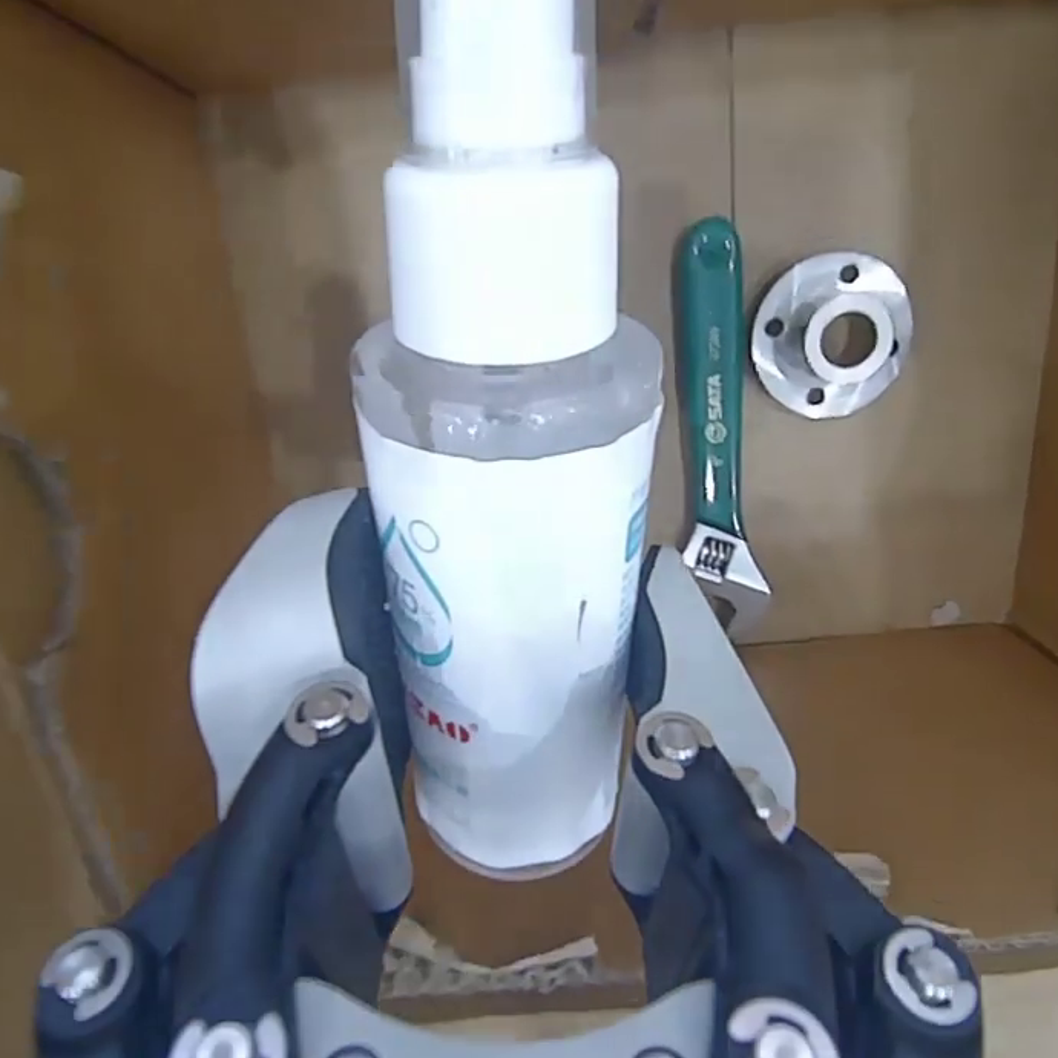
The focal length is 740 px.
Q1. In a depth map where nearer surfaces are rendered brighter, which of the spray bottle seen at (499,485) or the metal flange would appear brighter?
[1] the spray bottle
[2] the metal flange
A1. [1]

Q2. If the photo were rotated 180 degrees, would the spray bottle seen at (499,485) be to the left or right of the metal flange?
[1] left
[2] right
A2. [2]

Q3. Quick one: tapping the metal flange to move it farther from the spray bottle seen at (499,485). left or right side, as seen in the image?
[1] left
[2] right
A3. [1]

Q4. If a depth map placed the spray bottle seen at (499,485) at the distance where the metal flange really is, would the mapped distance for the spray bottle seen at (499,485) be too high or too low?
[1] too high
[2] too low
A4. [1]

